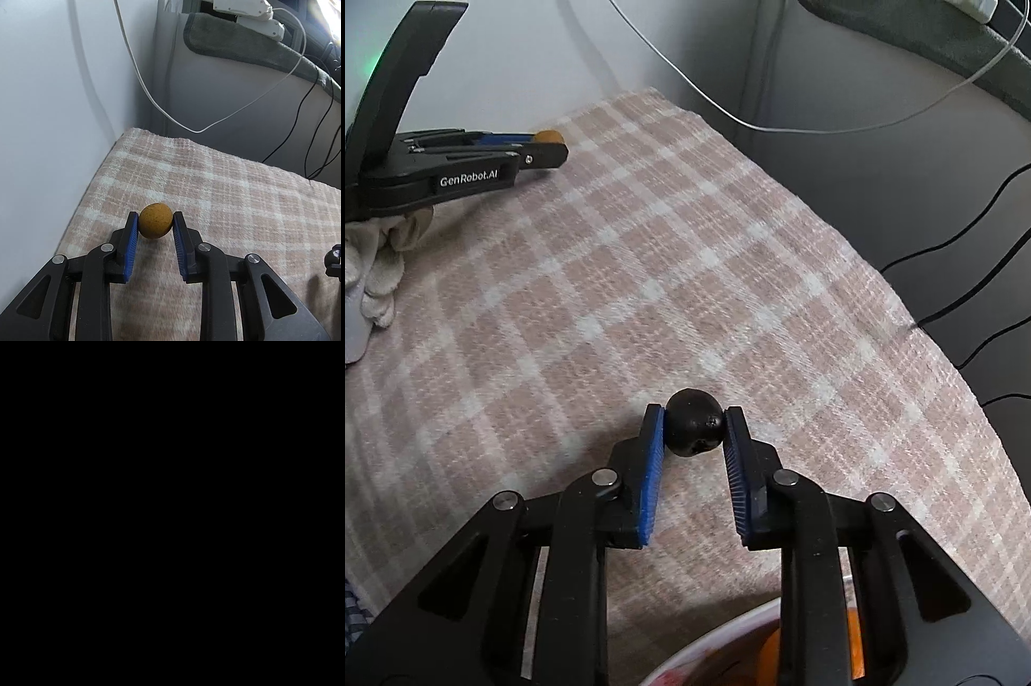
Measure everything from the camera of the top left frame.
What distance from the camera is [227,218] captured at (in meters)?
0.151

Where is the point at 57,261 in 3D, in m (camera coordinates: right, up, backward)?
(-0.054, -0.045, -0.057)

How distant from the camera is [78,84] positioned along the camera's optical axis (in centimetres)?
9.6

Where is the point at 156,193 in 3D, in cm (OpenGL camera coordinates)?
(-1.3, -2.3, -15.9)

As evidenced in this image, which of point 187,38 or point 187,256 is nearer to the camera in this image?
point 187,256

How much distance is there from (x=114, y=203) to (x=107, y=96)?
0.109 meters

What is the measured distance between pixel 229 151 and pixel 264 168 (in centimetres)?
17.6

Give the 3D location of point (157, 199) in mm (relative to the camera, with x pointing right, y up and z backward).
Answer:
(-12, -28, -155)

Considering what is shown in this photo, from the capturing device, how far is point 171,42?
0.237m

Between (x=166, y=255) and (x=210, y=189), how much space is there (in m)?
0.085

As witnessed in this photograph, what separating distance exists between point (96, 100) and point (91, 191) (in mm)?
88

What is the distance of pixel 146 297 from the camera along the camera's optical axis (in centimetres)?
9.4

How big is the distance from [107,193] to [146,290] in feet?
0.314

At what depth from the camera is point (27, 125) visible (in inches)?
2.39

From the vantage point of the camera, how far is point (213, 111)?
32.5 cm

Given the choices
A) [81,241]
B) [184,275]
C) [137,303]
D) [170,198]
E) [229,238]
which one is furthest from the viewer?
[170,198]

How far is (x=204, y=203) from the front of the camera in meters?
0.160

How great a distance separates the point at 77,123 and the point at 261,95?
32.7cm

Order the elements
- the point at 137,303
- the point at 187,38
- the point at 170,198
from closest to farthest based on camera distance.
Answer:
the point at 137,303 < the point at 170,198 < the point at 187,38

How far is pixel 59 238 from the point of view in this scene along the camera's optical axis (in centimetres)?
10.5

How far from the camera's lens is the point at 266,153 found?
1.172 ft

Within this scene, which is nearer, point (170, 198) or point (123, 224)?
point (123, 224)
